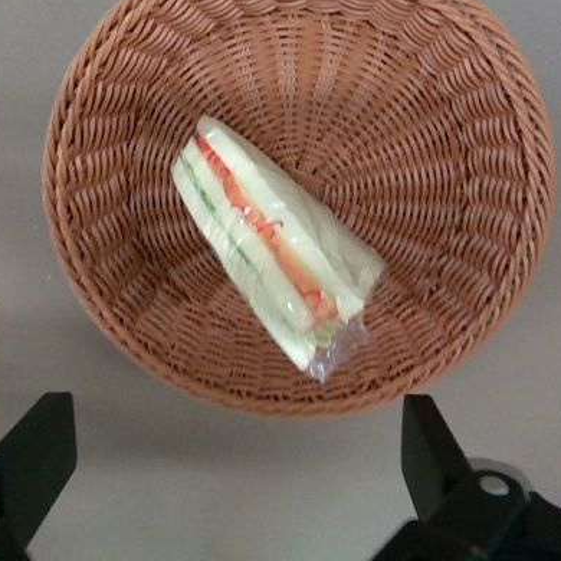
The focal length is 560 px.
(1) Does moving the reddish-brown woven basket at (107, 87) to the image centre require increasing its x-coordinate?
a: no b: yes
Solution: b: yes
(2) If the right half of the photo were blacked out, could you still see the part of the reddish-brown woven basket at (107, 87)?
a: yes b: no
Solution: a: yes
